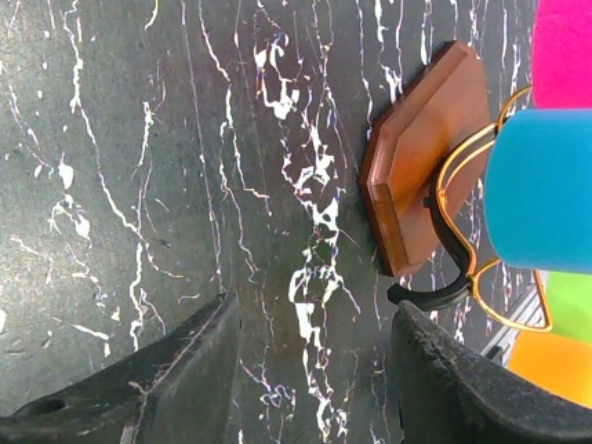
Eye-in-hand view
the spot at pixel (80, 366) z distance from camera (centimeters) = 22.5
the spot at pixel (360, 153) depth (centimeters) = 37.7
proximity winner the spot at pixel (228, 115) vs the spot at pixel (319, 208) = spot at pixel (228, 115)
